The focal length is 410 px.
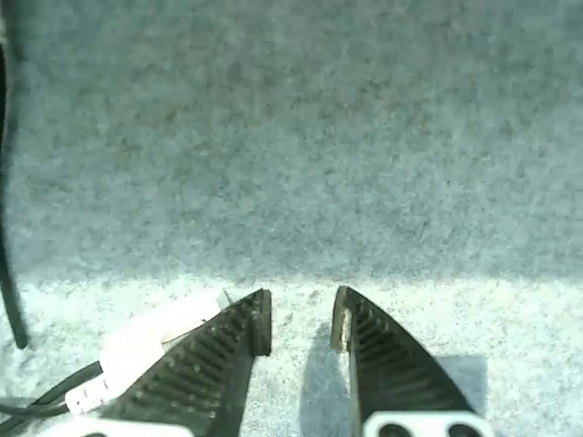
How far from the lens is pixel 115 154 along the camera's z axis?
0.171m

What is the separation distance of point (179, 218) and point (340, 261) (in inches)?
2.80

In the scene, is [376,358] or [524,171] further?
[524,171]

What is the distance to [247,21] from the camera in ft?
0.542

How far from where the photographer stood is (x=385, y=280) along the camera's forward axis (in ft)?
0.586

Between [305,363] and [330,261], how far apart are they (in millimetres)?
47

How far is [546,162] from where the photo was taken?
17.3 centimetres

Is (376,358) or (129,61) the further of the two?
(129,61)

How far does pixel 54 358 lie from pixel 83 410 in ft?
0.086

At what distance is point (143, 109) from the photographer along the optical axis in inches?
6.66

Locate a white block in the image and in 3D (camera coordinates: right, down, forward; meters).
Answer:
[150, 341], at (-0.066, 0.054, 0.180)

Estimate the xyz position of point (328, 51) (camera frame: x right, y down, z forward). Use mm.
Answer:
(11, -68, 167)

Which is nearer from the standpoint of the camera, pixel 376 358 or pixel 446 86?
pixel 376 358

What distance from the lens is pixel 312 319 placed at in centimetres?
18.0

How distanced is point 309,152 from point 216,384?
4.29 inches

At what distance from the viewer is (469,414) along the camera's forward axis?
0.075 metres

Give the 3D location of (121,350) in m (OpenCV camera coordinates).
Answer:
(-0.079, 0.058, 0.180)

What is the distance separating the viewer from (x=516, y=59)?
0.168 metres
